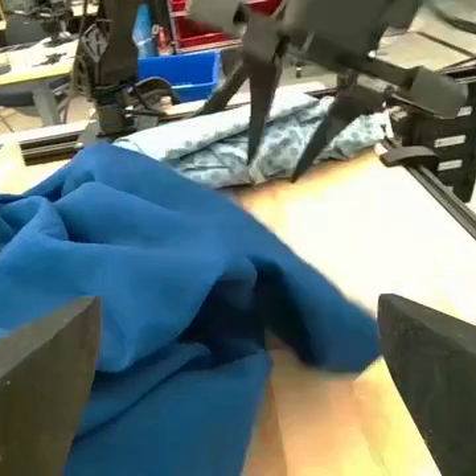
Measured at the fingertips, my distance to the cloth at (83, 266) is 103 mm.
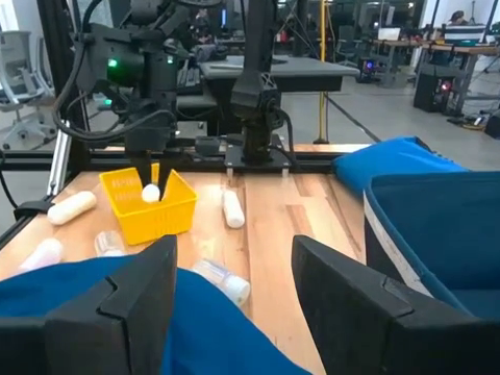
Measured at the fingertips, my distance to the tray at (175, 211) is 356 mm.
